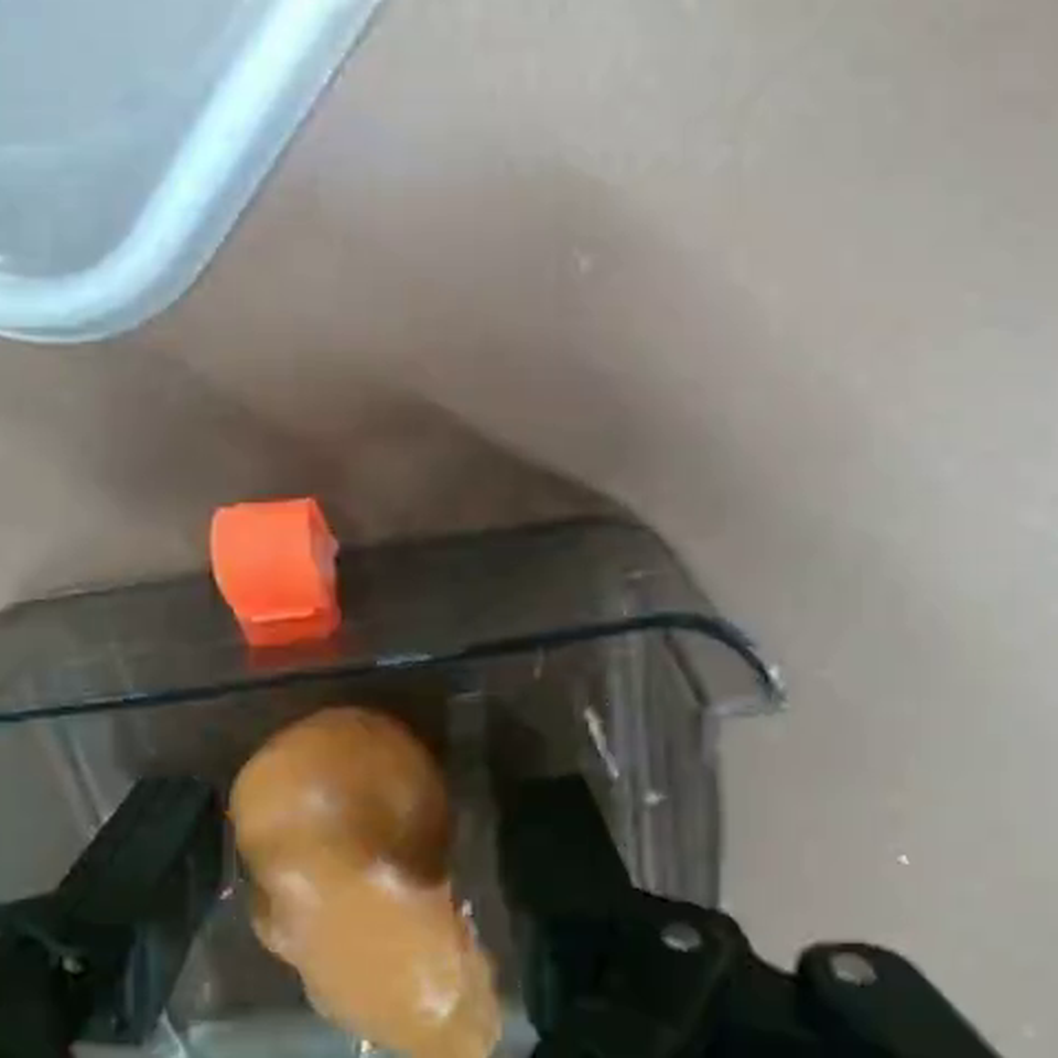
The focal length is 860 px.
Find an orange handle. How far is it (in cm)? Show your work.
Pixel: (274, 567)
Opposite edges: (269, 500), (283, 645)
Apparent size = sqrt((283 - 269)^2 + (645 - 500)^2) = 146 px
Actual size: about 2.1 cm
Depth = focal length * actual size / apparent size = 860 * 2.1 / 146 = 12.4 cm
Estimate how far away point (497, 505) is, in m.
0.15
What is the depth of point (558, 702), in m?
0.16
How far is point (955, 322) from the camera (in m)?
0.13
